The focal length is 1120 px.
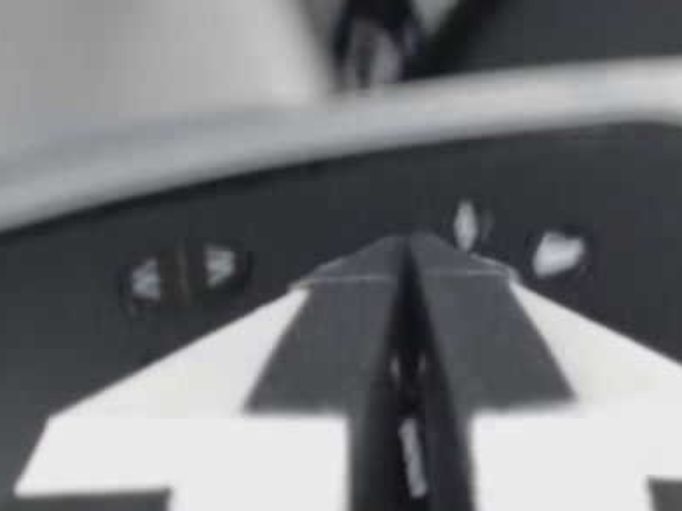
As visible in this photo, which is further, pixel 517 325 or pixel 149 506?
pixel 517 325

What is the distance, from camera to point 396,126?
192 millimetres

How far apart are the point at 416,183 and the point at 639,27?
358mm

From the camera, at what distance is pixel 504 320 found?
0.090 metres

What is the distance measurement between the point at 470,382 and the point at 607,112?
0.124 meters

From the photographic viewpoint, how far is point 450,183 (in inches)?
7.30

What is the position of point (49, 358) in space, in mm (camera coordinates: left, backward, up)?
(48, -187, -17)

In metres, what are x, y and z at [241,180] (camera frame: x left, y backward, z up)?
(0.017, -0.192, 0.013)

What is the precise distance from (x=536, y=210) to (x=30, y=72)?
0.352 feet

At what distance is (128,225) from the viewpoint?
19.1 cm

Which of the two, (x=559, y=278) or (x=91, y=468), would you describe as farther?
(x=559, y=278)

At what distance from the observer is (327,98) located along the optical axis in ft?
0.724

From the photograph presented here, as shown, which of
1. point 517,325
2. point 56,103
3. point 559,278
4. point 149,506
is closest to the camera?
point 149,506

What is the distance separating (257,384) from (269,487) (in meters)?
0.015

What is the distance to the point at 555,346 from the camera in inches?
3.30

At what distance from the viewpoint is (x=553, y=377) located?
7.7 cm

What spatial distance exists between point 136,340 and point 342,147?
0.047 metres

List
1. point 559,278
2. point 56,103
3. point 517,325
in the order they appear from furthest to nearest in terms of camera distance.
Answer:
point 56,103
point 559,278
point 517,325

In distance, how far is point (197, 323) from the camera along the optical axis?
18.3 centimetres

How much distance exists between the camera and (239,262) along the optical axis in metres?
0.186

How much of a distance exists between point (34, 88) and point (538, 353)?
165 mm

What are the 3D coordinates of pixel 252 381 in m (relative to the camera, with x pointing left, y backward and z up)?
(0.006, -0.077, -0.009)
